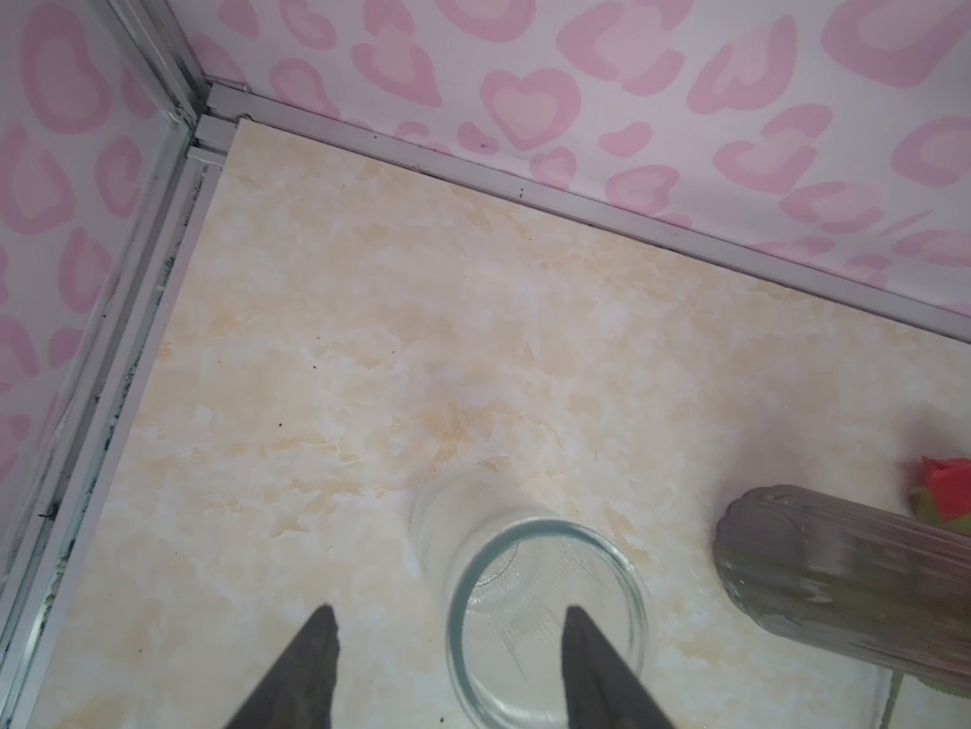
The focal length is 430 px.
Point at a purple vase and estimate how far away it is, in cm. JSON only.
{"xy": [887, 586], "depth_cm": 23.0}
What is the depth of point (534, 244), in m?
0.368
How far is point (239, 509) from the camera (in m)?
0.317
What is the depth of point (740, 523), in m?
0.318
